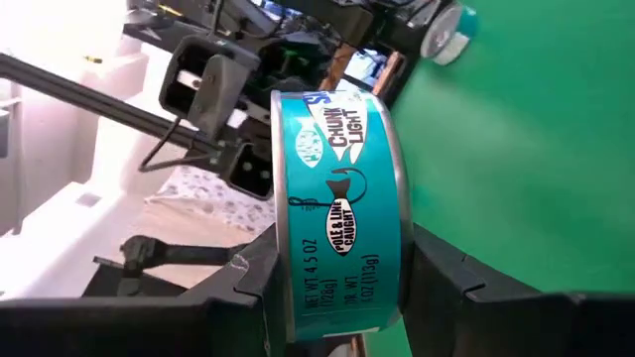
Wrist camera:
the spot at pixel x=171, y=27 camera range - 1.9 metres
distance camera to the spot at pixel x=91, y=233 - 3.4 metres
the spot at pixel x=72, y=132/the spot at pixel x=627, y=63 closer to camera - the spot at pixel x=627, y=63
